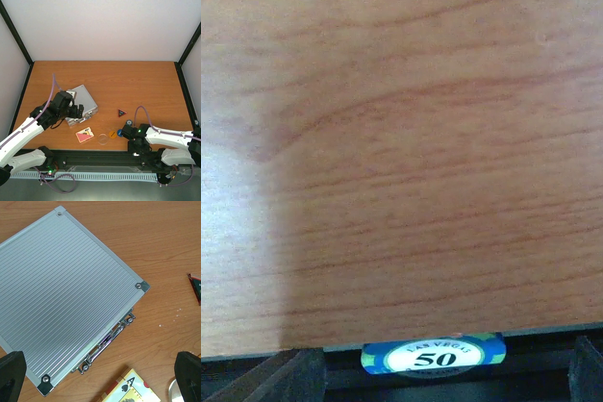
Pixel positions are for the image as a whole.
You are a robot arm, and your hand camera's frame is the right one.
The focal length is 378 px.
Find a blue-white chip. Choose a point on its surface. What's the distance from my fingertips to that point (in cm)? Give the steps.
Where the fingertips would meet: at (448, 358), depth ~ 9.5 cm
Blue-white chip: at (434, 356), depth ~ 9.9 cm
Ahead = object depth - fingertip depth = 9.9 - 9.5 = 0.4 cm
Right of the fingertips ~ -0.4 cm
Down from the fingertips ~ 0.1 cm
Distance = sqrt(ahead**2 + right**2 + down**2) = sqrt(0.4**2 + (-0.4)**2 + 0.1**2) = 0.6 cm
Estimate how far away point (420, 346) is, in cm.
9.6
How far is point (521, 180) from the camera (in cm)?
6.6
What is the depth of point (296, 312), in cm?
7.9
